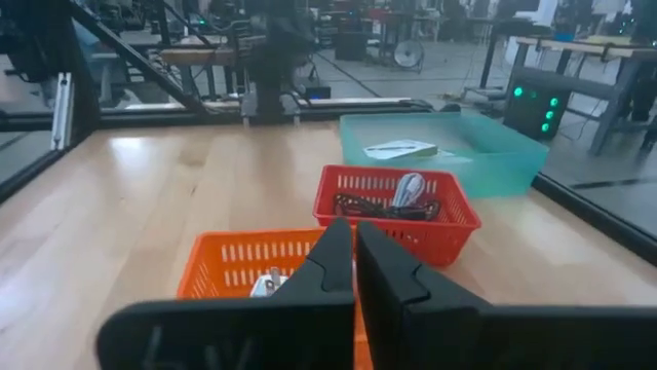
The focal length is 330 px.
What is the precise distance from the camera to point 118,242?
35.2cm

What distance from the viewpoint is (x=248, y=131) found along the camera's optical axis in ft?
2.20

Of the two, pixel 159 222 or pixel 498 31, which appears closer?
pixel 159 222

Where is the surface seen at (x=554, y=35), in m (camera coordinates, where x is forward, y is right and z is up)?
(3.531, 2.436, 1.615)

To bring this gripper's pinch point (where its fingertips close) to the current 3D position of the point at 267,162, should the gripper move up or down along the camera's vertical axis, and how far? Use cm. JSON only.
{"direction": "up", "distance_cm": 5.6}

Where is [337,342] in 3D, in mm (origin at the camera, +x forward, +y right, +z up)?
(36, 1, -17)

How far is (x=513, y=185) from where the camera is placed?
0.46 m

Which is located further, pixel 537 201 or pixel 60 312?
pixel 537 201

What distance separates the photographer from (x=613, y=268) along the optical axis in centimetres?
33.3

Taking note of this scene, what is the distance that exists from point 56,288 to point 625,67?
4101 mm

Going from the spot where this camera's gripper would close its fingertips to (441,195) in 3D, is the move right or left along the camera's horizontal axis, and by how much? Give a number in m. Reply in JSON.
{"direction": "right", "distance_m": 0.124}

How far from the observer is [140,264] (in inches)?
12.69

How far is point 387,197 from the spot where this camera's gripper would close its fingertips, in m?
0.30

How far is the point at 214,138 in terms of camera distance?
2.073 feet

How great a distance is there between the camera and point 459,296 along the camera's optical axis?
0.06 meters

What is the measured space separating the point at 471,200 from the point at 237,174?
13.30 inches

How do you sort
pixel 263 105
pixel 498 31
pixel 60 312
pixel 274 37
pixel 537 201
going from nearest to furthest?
pixel 60 312, pixel 537 201, pixel 274 37, pixel 263 105, pixel 498 31

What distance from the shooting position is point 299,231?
284mm

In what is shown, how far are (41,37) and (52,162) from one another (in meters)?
0.24

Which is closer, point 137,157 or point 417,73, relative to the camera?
point 137,157

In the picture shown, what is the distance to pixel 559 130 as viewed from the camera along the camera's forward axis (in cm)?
353.5

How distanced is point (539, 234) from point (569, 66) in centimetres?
405.2

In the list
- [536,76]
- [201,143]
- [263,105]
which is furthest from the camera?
[536,76]

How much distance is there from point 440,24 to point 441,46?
0.933ft

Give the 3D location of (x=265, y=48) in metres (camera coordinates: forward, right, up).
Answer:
(0.519, -0.098, 0.215)

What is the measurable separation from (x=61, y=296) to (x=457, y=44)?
16.336 feet

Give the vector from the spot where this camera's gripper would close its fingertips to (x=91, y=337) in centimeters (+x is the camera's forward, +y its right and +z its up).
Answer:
(13.9, -18.9, -9.6)
